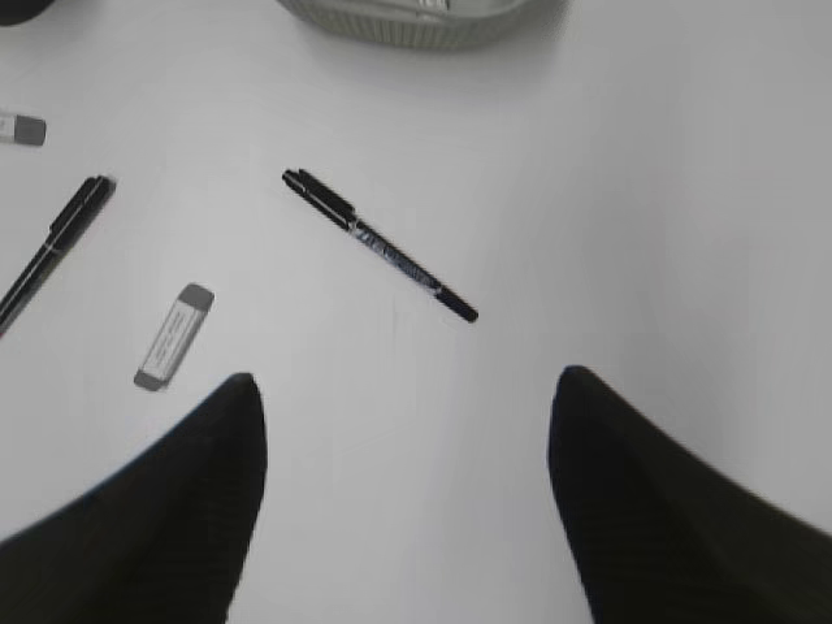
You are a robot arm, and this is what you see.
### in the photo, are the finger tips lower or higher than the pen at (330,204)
lower

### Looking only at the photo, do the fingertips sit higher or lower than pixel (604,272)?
lower

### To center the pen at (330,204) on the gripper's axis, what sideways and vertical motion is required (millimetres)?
41 mm left, 33 mm down

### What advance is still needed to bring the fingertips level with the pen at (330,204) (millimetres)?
roughly 250 mm

